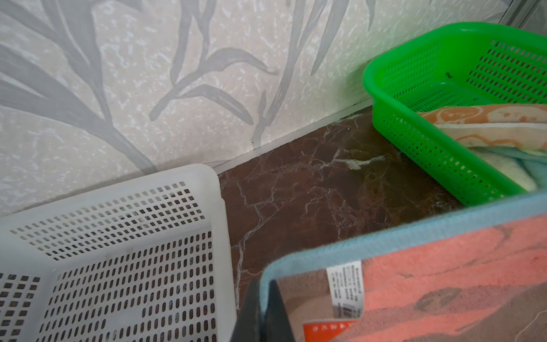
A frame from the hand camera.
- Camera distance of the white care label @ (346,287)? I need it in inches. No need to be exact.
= 4
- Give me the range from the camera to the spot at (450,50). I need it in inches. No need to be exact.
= 16
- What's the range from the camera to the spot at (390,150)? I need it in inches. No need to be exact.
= 15
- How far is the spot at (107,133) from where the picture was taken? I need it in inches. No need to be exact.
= 12
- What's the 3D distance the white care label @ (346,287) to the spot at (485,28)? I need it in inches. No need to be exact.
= 20
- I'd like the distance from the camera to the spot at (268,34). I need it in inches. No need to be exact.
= 12
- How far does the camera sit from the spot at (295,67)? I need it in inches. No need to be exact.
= 14
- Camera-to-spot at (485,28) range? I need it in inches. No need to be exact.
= 15
